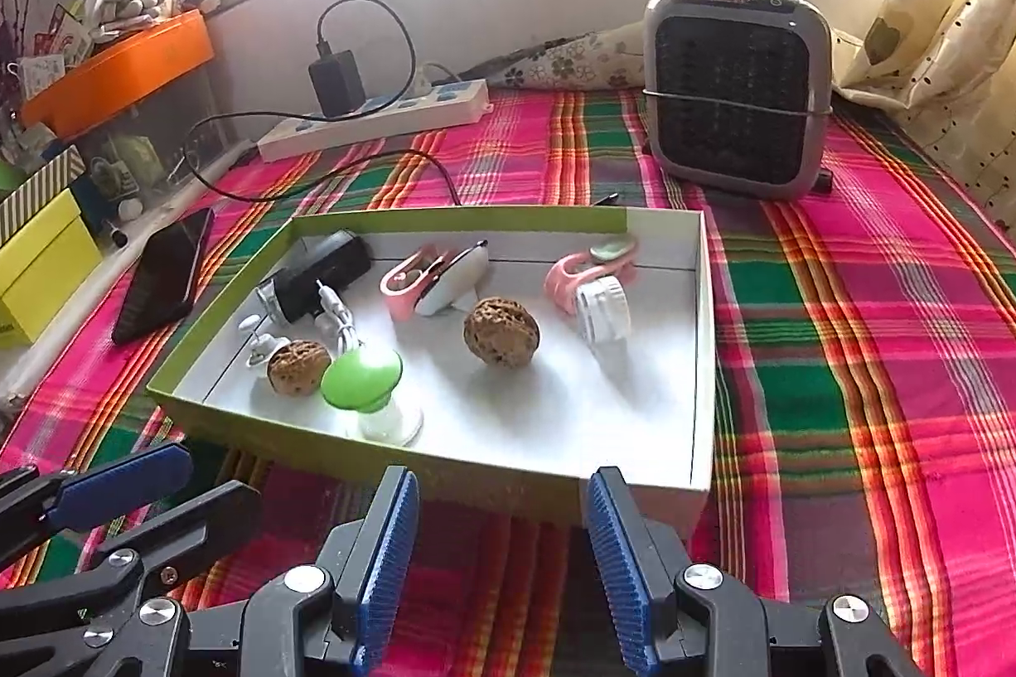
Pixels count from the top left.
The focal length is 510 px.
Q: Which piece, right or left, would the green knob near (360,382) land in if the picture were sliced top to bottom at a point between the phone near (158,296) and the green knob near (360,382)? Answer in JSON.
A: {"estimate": "right"}
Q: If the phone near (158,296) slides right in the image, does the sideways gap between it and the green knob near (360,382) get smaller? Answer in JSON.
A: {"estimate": "yes"}
